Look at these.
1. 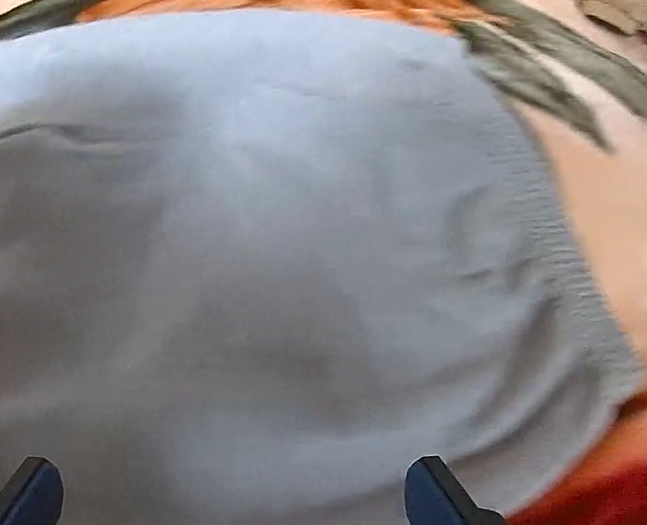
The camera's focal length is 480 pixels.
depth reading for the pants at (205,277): 17 centimeters
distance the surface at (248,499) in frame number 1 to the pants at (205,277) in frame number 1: 8 centimeters
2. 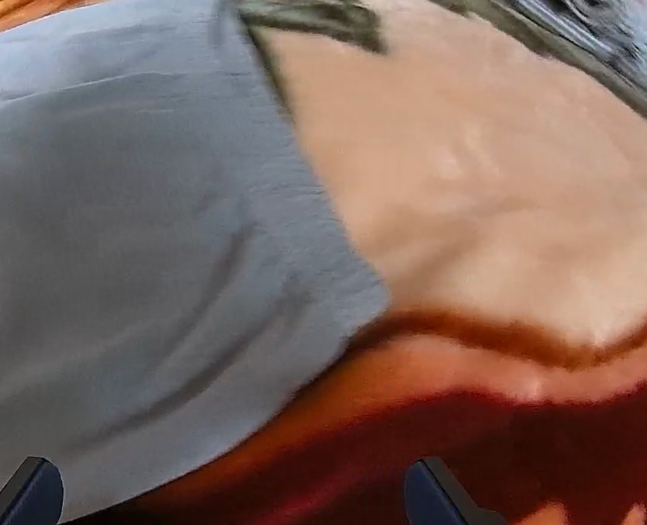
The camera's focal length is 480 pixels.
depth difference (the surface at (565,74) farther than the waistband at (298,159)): 9 centimeters
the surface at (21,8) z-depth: 38 centimeters
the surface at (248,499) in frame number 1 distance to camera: 14 centimeters
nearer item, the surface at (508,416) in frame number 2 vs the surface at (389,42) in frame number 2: The surface at (508,416) in frame number 2
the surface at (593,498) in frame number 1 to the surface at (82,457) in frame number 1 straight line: 19 centimeters
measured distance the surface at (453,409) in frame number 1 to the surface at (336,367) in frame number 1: 5 centimeters
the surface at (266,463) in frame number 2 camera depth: 14 centimeters
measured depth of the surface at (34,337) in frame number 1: 15 centimeters
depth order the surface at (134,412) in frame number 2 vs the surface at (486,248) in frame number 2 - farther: The surface at (486,248) in frame number 2
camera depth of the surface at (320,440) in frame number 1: 16 centimeters
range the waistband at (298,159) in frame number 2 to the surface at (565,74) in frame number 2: 22 centimeters
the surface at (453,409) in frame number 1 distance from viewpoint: 17 centimeters
